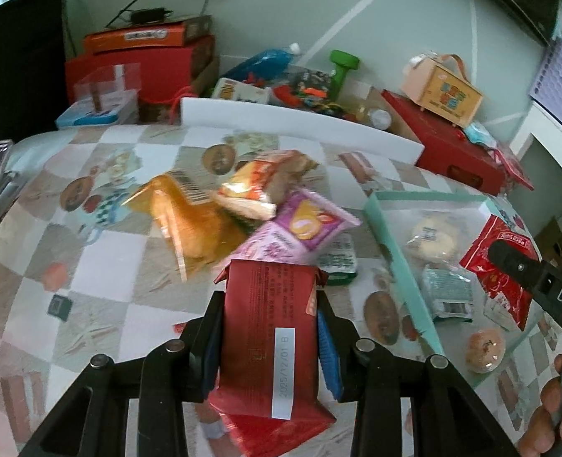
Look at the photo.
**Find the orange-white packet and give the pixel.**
(264, 184)

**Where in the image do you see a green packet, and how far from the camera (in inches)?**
(341, 261), 8 inches

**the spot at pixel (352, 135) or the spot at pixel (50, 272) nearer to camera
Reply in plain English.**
That's the spot at pixel (50, 272).

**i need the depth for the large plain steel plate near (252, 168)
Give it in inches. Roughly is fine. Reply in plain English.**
This photo doesn't show any large plain steel plate.

